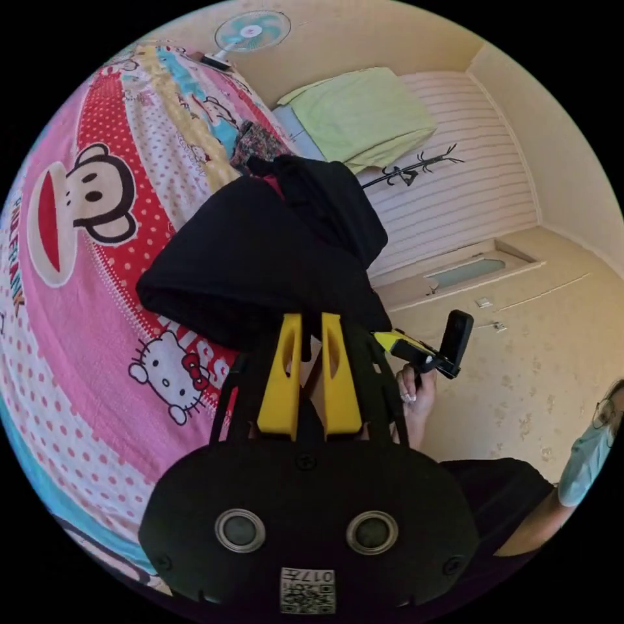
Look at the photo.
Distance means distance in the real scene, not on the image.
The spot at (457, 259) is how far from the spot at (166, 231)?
243.6 centimetres
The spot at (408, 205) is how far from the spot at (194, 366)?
214.9 centimetres
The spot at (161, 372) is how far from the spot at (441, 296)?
148.3 centimetres
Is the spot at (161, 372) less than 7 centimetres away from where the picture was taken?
nope
